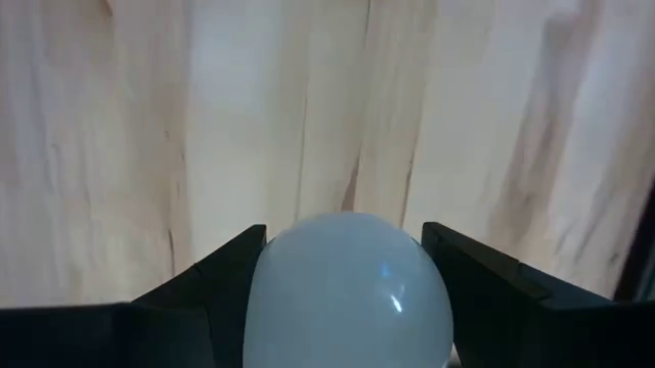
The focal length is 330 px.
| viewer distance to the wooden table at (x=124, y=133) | 248 millimetres. |
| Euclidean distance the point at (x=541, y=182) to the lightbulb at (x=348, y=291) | 289 millimetres. |
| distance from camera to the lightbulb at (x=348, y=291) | 81 millimetres. |
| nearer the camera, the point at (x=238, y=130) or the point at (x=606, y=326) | The point at (x=606, y=326). |
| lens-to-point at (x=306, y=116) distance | 260 millimetres. |
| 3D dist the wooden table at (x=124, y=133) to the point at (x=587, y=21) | 375 millimetres. |
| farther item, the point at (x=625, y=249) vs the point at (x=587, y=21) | The point at (x=625, y=249). |
